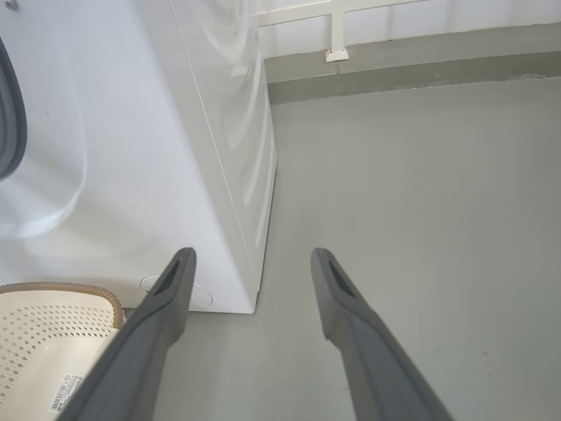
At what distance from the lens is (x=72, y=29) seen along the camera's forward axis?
15.7cm

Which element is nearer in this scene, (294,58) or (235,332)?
(235,332)

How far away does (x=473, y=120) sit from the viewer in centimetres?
73.6

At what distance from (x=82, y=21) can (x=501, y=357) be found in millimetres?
540

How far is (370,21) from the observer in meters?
0.909

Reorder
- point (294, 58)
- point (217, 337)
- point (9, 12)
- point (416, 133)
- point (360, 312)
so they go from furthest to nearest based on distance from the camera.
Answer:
point (294, 58)
point (416, 133)
point (217, 337)
point (9, 12)
point (360, 312)

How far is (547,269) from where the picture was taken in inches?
18.02

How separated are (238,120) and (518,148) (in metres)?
0.616

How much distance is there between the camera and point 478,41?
88.7 cm

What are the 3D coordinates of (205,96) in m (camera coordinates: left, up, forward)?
(0.066, 0.101, 0.250)

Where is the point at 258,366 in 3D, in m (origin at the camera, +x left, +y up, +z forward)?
(0.031, -0.216, 0.401)

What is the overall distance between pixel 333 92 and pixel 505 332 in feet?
2.333

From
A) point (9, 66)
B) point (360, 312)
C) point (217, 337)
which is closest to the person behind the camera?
point (360, 312)

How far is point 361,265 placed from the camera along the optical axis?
19.60 inches

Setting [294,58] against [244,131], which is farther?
[294,58]

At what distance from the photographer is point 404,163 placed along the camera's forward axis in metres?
0.662

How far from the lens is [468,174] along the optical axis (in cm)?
61.4

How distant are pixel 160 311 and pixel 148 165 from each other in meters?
0.192

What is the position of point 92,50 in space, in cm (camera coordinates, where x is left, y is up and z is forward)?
(11.8, 10.2, 16.6)

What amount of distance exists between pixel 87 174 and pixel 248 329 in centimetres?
31.5

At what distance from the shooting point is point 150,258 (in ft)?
1.117

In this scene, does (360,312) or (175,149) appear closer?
(360,312)

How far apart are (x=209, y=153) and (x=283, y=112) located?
68.7cm
